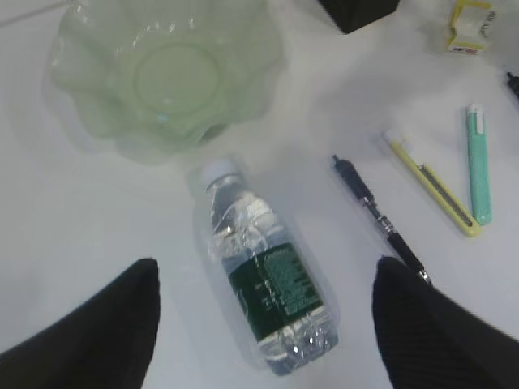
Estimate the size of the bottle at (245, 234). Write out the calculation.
Real size ≈ 17.4 cm
Edge pixels: (210, 164), (309, 361)
Apparent size = √((309 − 210)² + (361 − 164)²) = 220 px
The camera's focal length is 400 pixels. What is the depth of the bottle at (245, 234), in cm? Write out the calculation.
Depth = focal length × real size ÷ apparent size = 400 × 17.4 ÷ 220 = 31.6 cm
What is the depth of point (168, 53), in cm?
44.1
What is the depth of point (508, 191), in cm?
38.7
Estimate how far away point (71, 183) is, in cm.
38.7
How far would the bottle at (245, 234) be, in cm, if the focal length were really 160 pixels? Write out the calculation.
Depth = focal length × real size ÷ apparent size = 160 × 17.4 ÷ 220 = 12.7 cm
